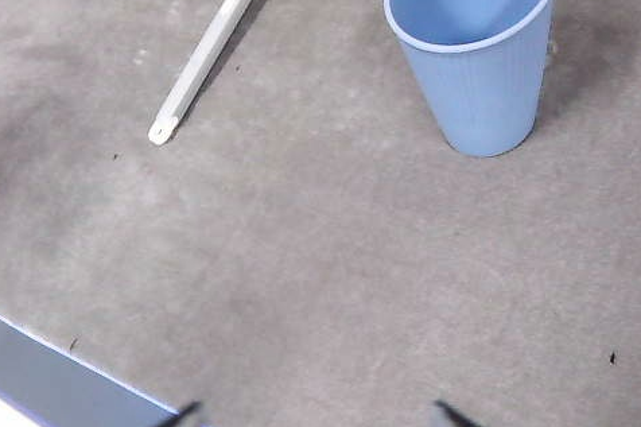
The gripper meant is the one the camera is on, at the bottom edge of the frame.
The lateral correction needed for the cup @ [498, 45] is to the right.
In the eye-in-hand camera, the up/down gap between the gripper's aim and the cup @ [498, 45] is 80 mm up.
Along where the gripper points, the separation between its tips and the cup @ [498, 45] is 179 mm.
